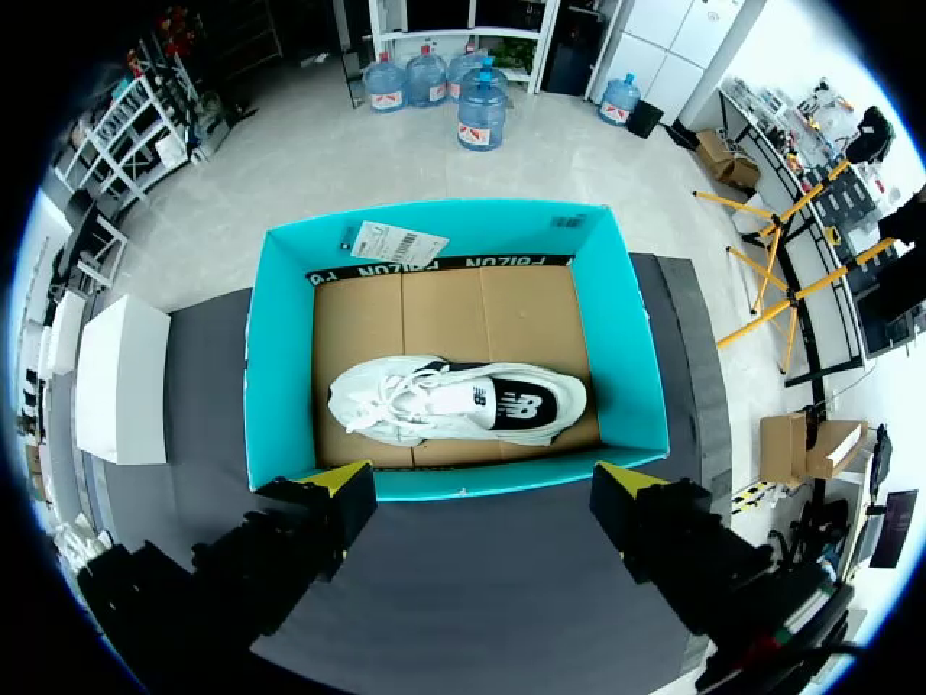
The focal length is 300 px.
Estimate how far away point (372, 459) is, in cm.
36.1
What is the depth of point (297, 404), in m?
0.324
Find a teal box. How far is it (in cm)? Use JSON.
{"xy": [300, 254], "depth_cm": 32.0}
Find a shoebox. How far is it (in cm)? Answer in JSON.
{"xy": [528, 281], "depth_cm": 43.4}
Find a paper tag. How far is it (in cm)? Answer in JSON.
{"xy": [384, 242], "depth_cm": 33.6}
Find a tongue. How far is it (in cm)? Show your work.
Pixel: (470, 398)
Edges: (397, 403), (495, 403)
Span in the image = 495 − 397 = 98 px
Actual span ≈ 10.0 cm
Distance = focal length × actual span ÷ span in the image = 300 × 10.0 ÷ 98 = 30.6 cm
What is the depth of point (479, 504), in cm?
36.3
